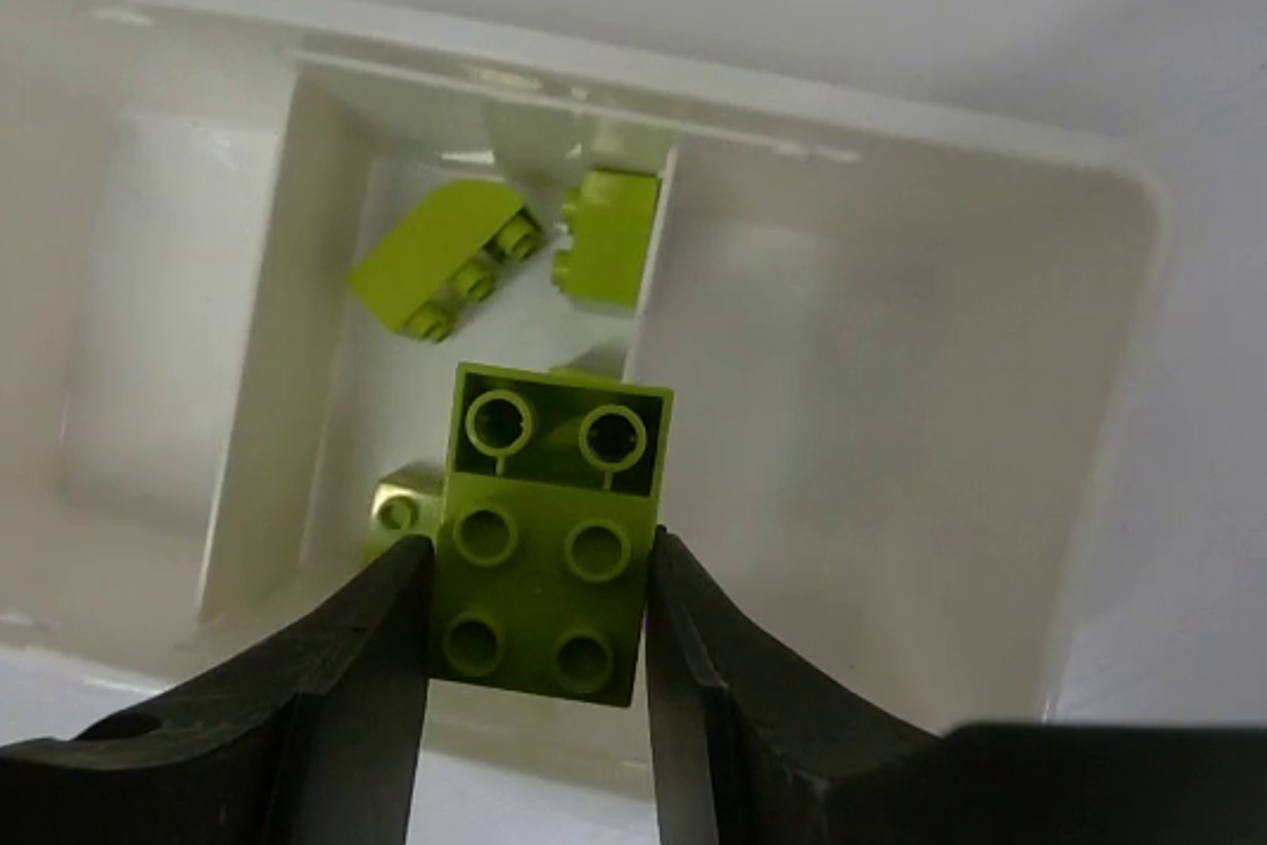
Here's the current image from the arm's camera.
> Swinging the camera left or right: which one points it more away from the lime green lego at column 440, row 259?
right
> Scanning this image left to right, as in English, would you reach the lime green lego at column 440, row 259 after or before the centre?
before
